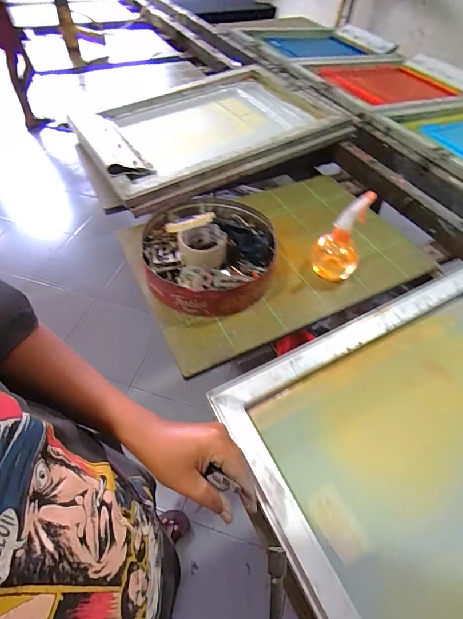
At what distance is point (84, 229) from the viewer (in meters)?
2.452

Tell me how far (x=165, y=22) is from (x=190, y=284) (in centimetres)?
182.0

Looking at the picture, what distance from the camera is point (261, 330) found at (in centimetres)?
61.9

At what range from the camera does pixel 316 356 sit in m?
0.535

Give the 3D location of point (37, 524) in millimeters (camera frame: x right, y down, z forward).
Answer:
(-135, 149, 237)

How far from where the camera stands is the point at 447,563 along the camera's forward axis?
40.2 centimetres

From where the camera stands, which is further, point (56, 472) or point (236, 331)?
point (236, 331)

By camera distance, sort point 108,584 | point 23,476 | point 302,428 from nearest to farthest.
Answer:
point 23,476 → point 108,584 → point 302,428

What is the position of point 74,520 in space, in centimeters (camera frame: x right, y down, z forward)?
(-11.9, 15.9, 25.8)

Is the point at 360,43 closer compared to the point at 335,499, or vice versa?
the point at 335,499

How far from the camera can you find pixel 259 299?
0.648 metres

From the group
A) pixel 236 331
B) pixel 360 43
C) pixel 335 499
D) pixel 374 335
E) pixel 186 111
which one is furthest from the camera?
pixel 360 43

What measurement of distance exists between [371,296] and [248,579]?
1005 mm

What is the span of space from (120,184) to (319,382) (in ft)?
2.006

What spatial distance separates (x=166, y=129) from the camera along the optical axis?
974 millimetres

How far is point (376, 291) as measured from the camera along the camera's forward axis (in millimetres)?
682

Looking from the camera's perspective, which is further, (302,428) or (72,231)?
(72,231)

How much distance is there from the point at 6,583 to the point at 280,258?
0.649 metres

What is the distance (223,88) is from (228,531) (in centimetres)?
146.4

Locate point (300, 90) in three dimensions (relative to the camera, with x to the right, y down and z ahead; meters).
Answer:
(0.207, -0.655, 1.020)

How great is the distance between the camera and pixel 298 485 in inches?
17.95

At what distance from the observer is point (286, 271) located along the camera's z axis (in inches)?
28.14

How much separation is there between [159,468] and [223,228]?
0.427 meters
